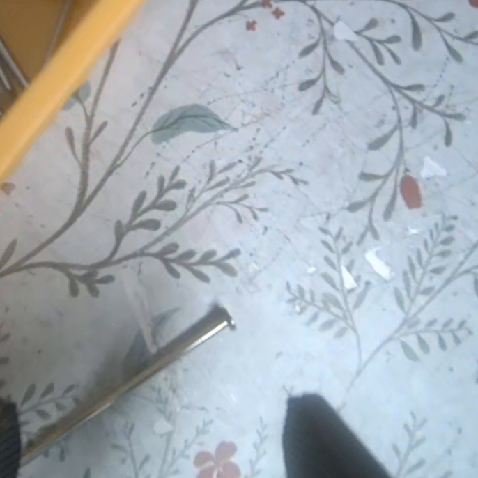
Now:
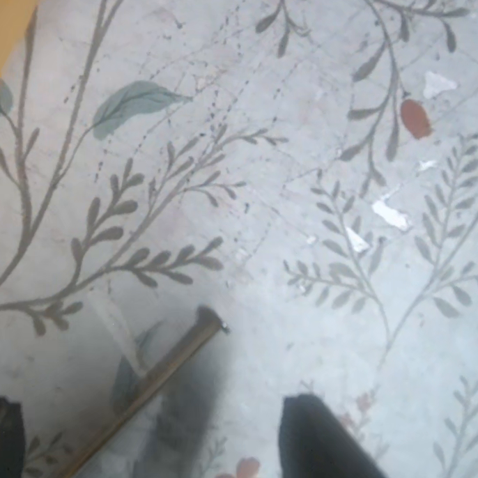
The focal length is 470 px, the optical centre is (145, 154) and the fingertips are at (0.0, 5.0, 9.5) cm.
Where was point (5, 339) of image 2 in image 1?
[42, 292]
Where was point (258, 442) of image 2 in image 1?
[238, 430]
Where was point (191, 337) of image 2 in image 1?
[200, 326]
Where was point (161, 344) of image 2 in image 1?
[173, 327]
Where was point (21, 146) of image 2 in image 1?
[89, 132]
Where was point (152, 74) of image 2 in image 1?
[209, 101]
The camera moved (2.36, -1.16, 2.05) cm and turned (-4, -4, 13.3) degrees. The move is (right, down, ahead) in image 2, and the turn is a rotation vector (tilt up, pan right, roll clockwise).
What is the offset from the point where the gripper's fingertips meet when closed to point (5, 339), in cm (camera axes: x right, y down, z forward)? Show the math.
Same point in image 1: (42, 292)
Lens distortion: small
With the camera's turn undone = (42, 292) rotated by (4, 4, -13.3) degrees = (107, 272)
Shift in x = 107 - 5 = 102 px
Pixels from centre = 107 - 145 = -38 px
Depth = (focal length * move right - pixels from centre * move ahead) / shift = (470 * 2.36 - (-38) * 2.05) / 102 = (1109.2 - (-77.9)) / 102 = 1187.1 / 102 = 11.6 cm
Right of the camera ~ -3.5 cm
Down from the camera ~ 4.3 cm
From the fingertips = (right, down, depth) - fingertips = (-3.5, 4.3, 11.6) - (0.0, 5.0, 9.5) = (-3.5, -0.7, 2.1) cm
Would closing now pinch that exact spot? no
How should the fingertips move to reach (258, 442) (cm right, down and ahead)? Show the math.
Same point in image 1: (238, 430)
Lens distortion: small
With the camera's turn undone = (238, 430) rotated by (4, 4, -13.3) degrees = (325, 361)
Shift in y = 361 - 442 = -81 px
Pixels from centre = 361 - 154 = 207 px
Depth = (focal length * move down - pixels from centre * move ahead) / shift = (470 * (-1.16) - 207 * 2.05) / (-81) = (-545.2 - 424.35) / (-81) = -969.55 / (-81) = 12.0 cm
Right of the camera ~ 2.9 cm
Down from the camera ~ 6.9 cm
From the fingertips = (right, down, depth) - fingertips = (2.9, 6.9, 12.0) - (0.0, 5.0, 9.5) = (2.9, 1.9, 2.5) cm
Would closing now pinch that exact spot? no
